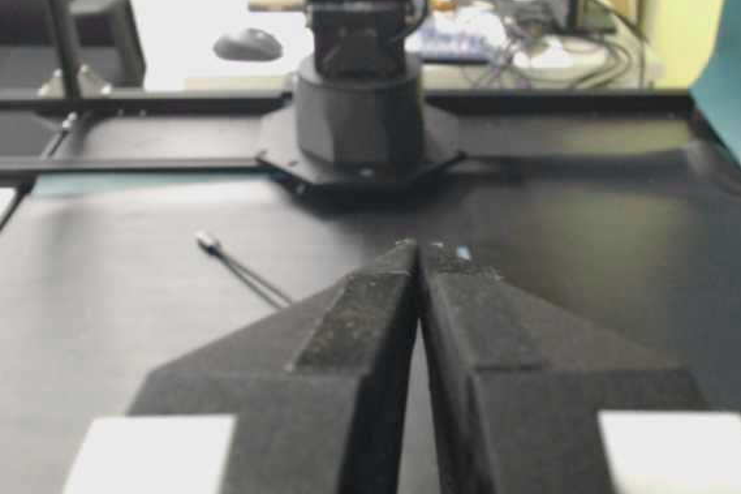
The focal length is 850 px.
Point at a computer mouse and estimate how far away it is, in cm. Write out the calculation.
Location: (248, 44)
Edge pixels: (215, 44), (280, 44)
Apparent size = 280 - 215 = 65 px
Actual size ≈ 9.0 cm
Depth = focal length · actual size / apparent size = 850 · 9.0 / 65 = 117.7 cm
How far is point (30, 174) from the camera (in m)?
0.746
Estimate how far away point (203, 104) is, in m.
0.874
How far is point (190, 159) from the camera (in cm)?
75.9
